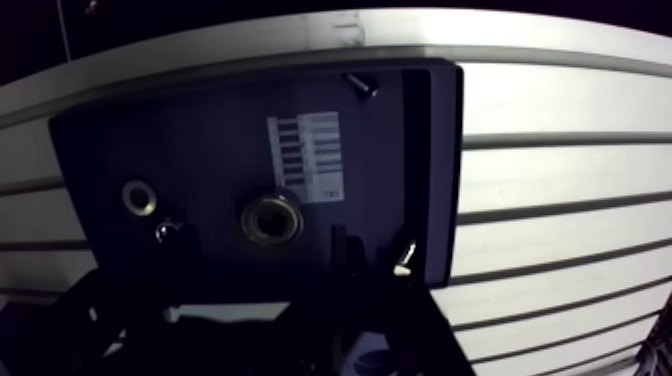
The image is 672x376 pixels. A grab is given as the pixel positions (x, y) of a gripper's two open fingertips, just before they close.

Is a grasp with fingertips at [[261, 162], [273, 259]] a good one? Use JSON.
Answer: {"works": true}

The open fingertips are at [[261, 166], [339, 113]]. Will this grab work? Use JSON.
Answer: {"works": false, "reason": "misses"}

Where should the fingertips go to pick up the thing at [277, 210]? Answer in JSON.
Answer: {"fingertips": [[225, 203], [322, 226]]}

